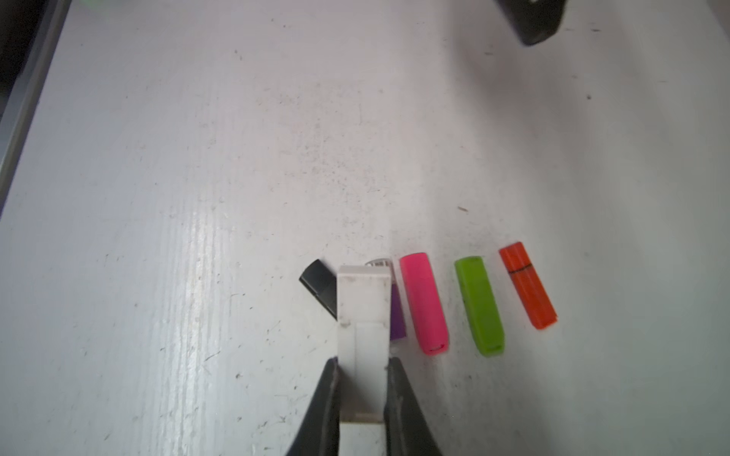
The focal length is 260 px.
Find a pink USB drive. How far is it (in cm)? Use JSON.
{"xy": [424, 303], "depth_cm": 16.2}
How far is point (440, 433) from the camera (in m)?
0.151
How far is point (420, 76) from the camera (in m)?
0.225
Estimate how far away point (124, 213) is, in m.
0.155
